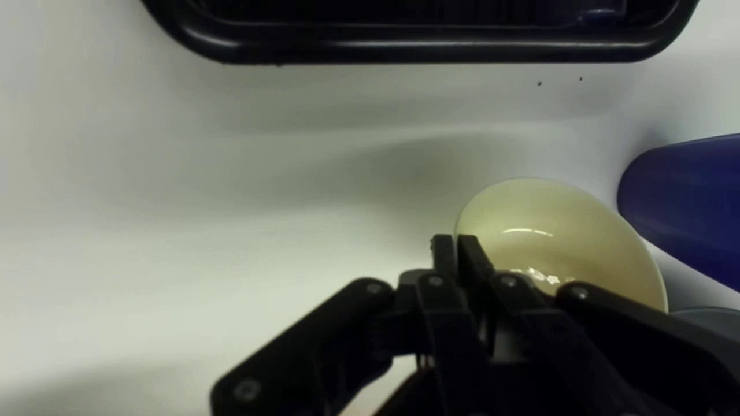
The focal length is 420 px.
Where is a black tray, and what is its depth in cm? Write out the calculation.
Pixel: (428, 52)
Endpoints: (166, 32), (681, 32)
Size in the image = 681 − 166 = 515 px
Real size ≈ 22.2 cm
Distance from the camera = focal length × real size / size in the image = 420 × 22.2 / 515 = 18.1 cm
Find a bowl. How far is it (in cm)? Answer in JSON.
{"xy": [555, 231], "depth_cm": 18.6}
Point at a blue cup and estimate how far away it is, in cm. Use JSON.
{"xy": [688, 202], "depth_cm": 18.9}
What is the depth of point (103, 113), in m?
0.176
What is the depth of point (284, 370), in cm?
9.0
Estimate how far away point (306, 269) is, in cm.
20.9
